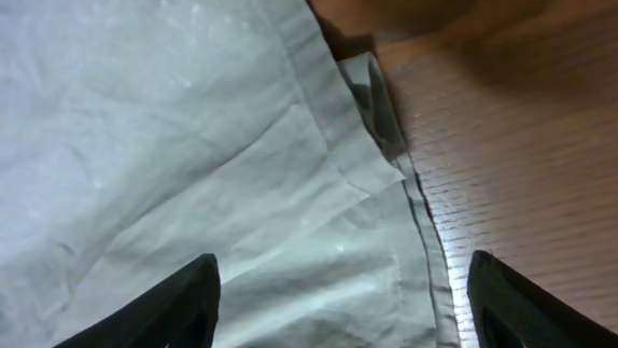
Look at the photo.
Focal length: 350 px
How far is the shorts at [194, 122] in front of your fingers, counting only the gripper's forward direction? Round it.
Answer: Only counting the approach direction, the shorts at [194, 122] are forward of the fingertip plane by 10 cm.
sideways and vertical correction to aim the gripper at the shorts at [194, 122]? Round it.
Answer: To line the gripper up with the shorts at [194, 122], it should move 8 cm to the left and 1 cm up.
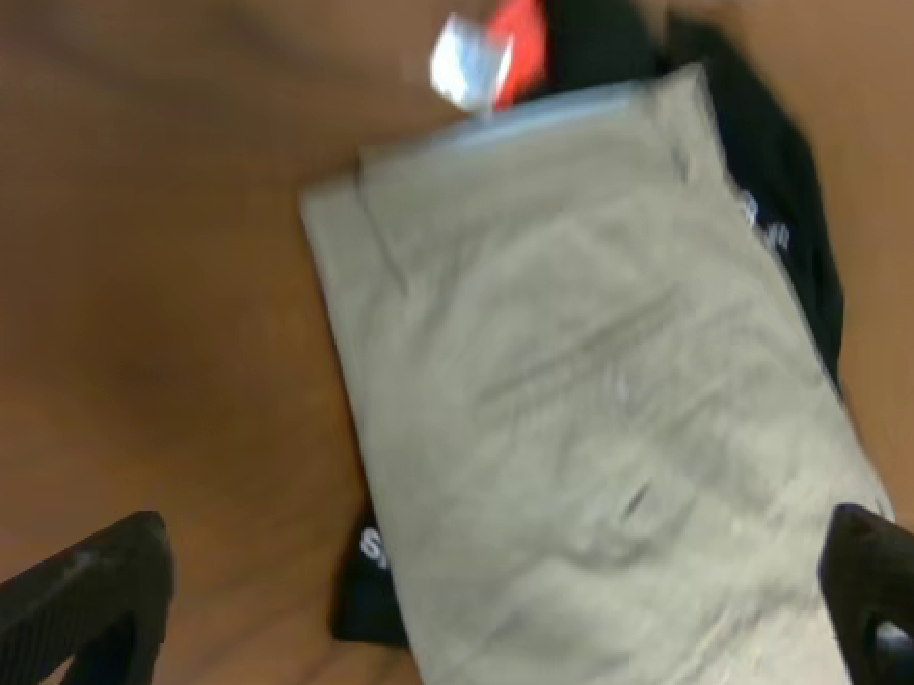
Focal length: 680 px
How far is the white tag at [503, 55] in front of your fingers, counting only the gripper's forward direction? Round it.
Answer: Only counting the approach direction, the white tag at [503, 55] is forward of the fingertip plane by 30 cm.
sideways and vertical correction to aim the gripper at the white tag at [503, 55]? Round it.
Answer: To line the gripper up with the white tag at [503, 55], it should move 0 cm to the right and 5 cm up.
